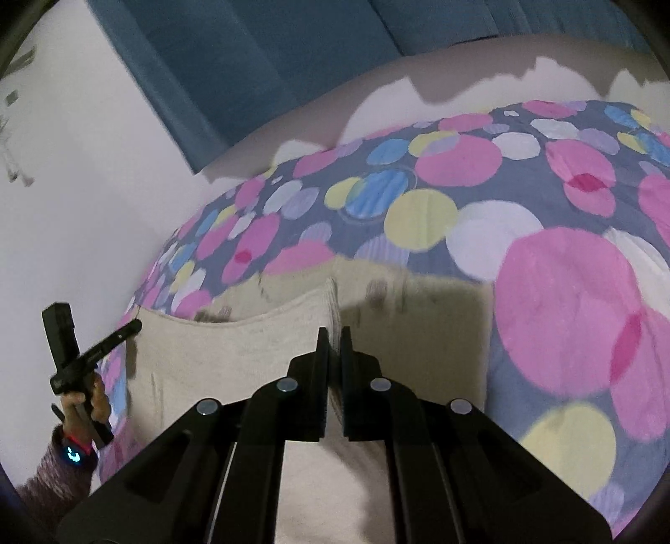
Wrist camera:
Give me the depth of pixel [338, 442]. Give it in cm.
13.6
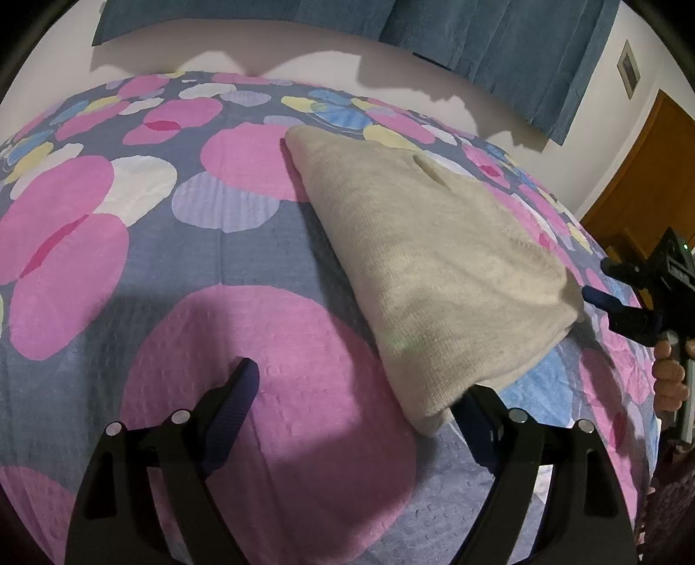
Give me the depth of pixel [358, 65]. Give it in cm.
48.3
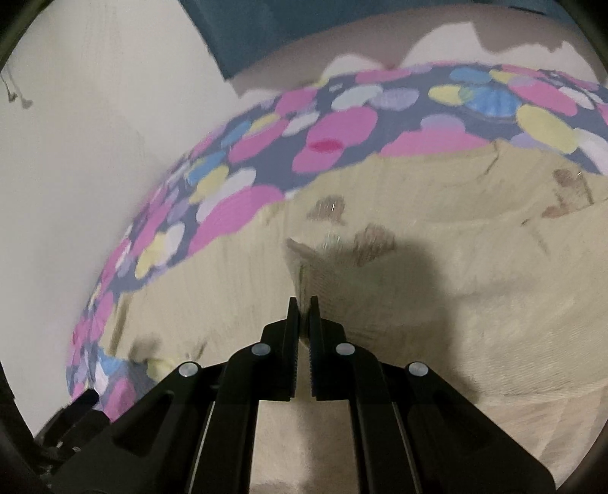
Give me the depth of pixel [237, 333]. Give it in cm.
17.4
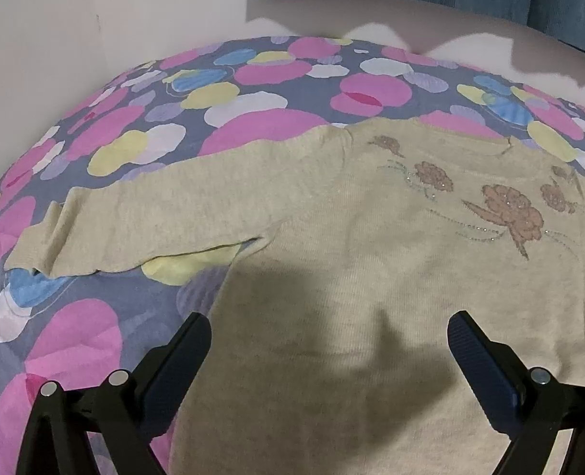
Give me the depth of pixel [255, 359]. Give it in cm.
15.1
